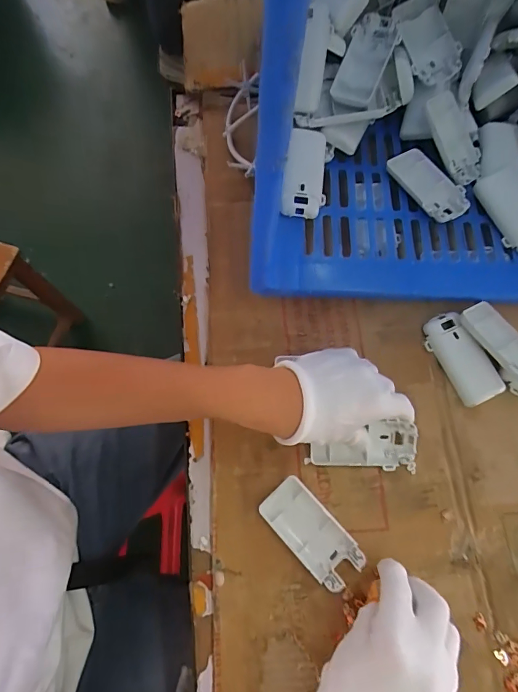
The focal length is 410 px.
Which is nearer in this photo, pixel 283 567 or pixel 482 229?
pixel 283 567

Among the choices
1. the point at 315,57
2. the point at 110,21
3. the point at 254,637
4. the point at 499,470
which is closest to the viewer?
the point at 254,637

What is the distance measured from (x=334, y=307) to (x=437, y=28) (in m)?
0.32

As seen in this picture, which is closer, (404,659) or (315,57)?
(404,659)

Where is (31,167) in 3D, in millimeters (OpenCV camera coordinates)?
(-875, -685, 1621)

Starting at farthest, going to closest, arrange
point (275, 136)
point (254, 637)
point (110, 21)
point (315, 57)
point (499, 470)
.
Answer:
1. point (110, 21)
2. point (315, 57)
3. point (499, 470)
4. point (254, 637)
5. point (275, 136)

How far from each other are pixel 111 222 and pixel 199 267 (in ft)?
4.68

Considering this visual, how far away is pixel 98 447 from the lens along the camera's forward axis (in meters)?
0.50

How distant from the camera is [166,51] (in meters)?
1.40

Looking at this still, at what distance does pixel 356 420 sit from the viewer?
1.039 feet

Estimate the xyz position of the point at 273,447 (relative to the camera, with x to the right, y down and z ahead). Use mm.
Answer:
(14, 99, 393)

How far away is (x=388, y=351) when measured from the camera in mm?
423

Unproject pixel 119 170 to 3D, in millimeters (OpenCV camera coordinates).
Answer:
(-550, -691, 1652)

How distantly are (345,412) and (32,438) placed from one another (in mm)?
421

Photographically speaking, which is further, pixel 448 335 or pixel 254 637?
pixel 448 335

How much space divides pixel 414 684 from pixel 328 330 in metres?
0.29

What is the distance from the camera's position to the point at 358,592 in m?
0.34

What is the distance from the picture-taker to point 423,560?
0.35 metres

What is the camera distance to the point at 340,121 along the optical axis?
17.01 inches

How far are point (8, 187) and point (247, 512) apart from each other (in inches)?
69.12

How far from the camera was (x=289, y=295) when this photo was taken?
16.85 inches

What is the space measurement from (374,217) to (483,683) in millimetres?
431

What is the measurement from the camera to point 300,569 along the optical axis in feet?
1.16
